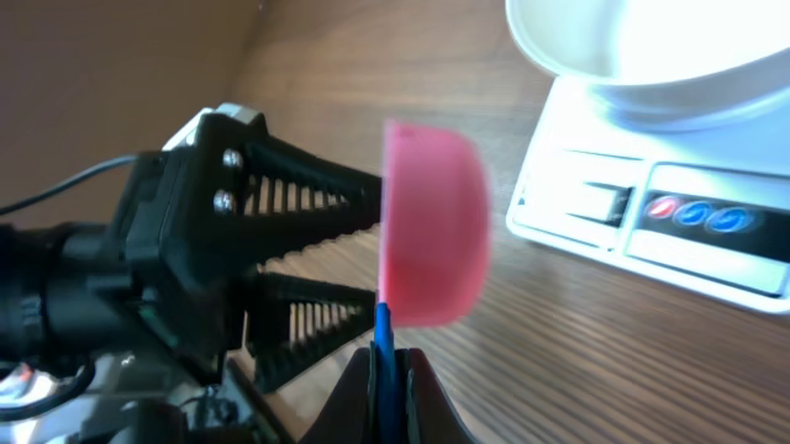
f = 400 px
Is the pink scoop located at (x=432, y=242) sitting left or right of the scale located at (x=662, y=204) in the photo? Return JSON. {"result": "left"}
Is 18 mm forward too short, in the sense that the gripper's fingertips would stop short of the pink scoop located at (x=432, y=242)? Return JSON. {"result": true}
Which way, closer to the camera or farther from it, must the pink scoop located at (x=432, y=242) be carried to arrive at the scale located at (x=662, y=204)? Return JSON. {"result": "farther"}
